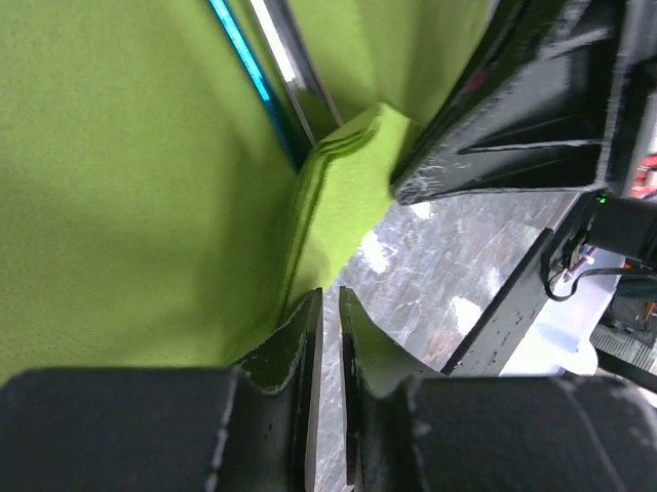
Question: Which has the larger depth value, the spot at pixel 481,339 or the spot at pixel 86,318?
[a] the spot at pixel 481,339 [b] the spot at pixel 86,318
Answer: [a] the spot at pixel 481,339

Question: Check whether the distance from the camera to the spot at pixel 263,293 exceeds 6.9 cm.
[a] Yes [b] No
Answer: [a] Yes

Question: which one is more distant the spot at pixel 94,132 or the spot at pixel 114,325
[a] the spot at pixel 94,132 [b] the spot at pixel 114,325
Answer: [b] the spot at pixel 114,325

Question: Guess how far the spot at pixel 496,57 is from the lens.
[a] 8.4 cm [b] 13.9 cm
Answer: [b] 13.9 cm

